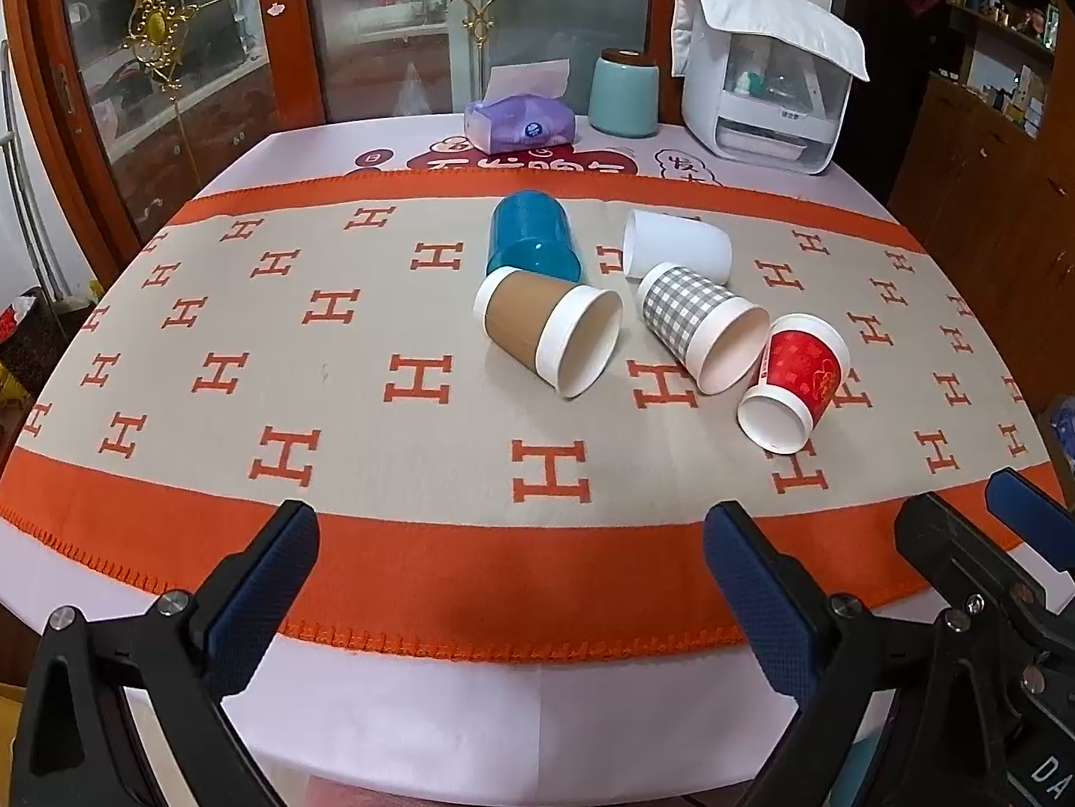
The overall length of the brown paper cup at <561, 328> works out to 9.7cm.
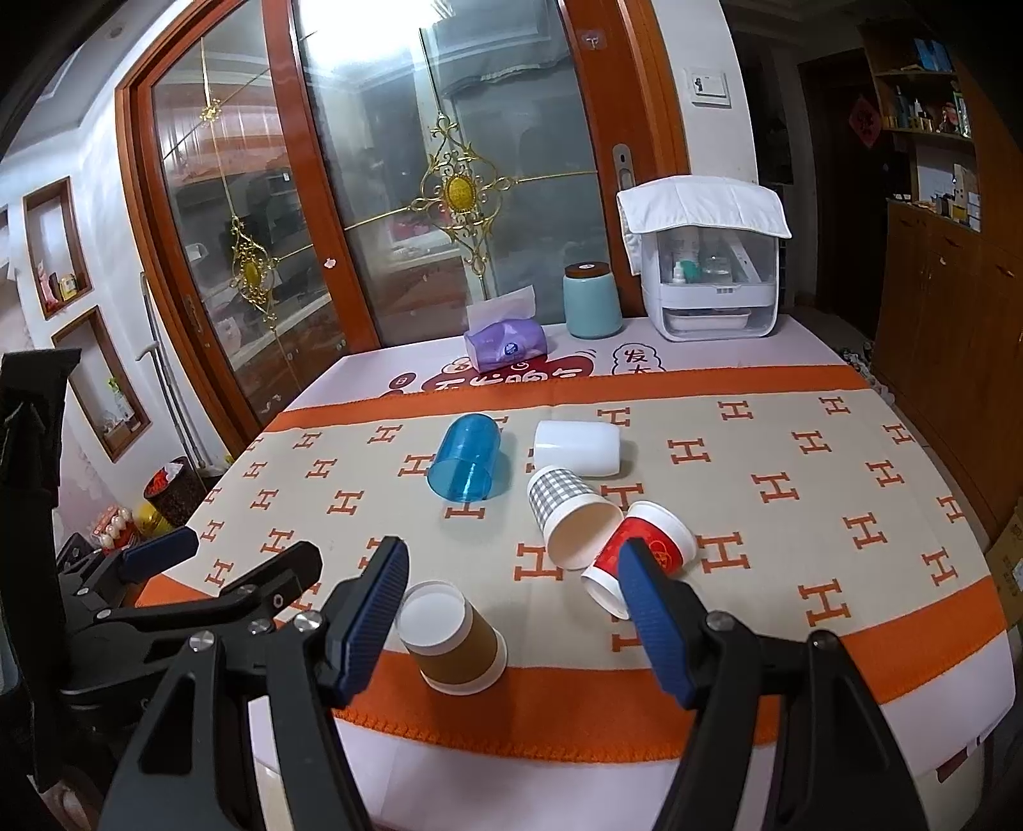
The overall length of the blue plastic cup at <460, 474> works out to 10.6cm.
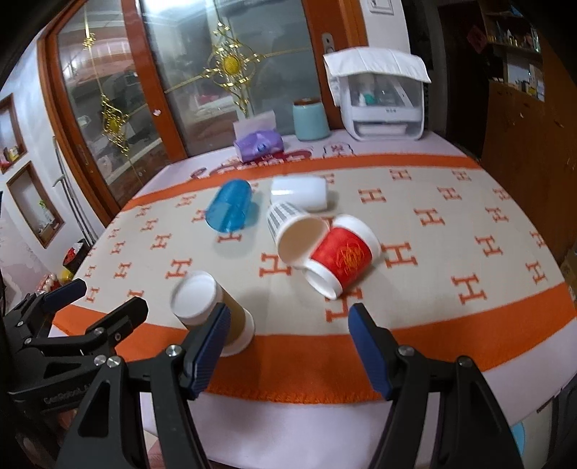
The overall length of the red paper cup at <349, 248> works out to 9.5cm.
